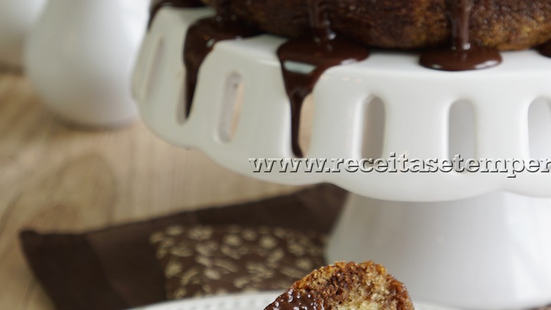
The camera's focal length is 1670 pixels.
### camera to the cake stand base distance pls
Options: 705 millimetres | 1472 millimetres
705 millimetres

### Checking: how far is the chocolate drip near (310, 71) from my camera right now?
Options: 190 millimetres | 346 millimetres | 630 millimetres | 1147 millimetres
630 millimetres

